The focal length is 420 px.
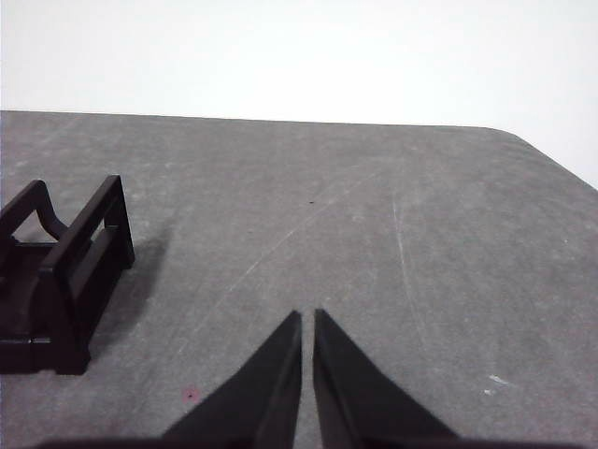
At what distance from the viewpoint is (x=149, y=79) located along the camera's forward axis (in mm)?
668

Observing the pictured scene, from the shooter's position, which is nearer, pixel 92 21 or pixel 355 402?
pixel 355 402

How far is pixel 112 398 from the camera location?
244mm

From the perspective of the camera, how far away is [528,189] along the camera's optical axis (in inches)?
21.24

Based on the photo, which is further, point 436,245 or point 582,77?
point 582,77

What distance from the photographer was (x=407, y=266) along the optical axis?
1.235 ft

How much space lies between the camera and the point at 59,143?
0.565m

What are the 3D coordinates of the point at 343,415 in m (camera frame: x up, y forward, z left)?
(-0.034, 0.075, -0.007)

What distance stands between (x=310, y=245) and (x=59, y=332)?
21.5cm

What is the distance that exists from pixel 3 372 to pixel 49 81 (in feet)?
1.831

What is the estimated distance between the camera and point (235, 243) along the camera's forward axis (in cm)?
39.0

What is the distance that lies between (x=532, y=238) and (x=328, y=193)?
0.719 feet

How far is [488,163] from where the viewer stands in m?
0.612

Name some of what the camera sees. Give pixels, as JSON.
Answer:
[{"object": "rack", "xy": [70, 272]}]

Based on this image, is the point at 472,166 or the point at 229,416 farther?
the point at 472,166

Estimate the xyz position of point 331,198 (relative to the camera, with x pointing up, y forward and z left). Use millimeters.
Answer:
(28, 481, -28)

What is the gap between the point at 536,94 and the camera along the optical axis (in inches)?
28.10

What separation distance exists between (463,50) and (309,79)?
0.816ft
